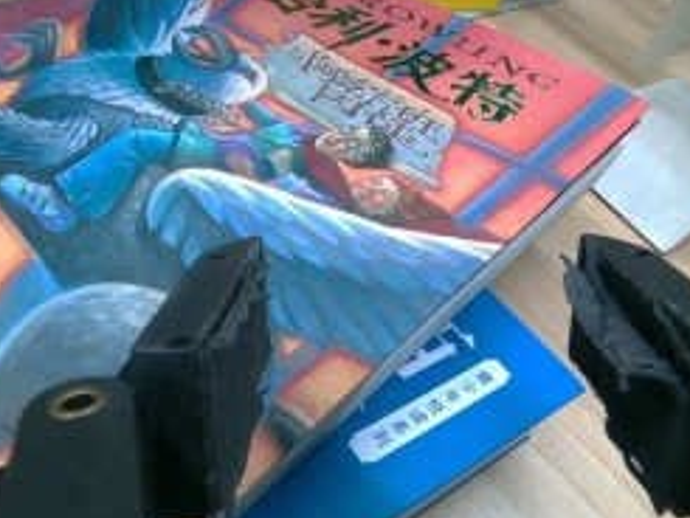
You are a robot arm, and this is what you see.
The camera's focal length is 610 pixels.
(1) From the camera, how far is the red book at [198, 153]? [mm] Just the number.
Solution: 165
(2) Ranking the blue book at [409, 449] and the spot at pixel [15, 99] by distance from the camera, which comes out farther?
Solution: spot at pixel [15, 99]
(3) I want to know how far the spot at pixel [209, 305] is from the camera. [mm] Just the number.
Solution: 79
(4) Between the blue book at [409, 449] and the red book at [198, 153], what's the distance? [mm] Just the number.
Solution: 93
(5) How far is the spot at pixel [561, 465] from where the picture was taken? [mm] Just the number.
Solution: 182
(6) Which one's nearer, the spot at pixel [635, 161] or the spot at pixel [373, 415]?
Solution: spot at pixel [373, 415]
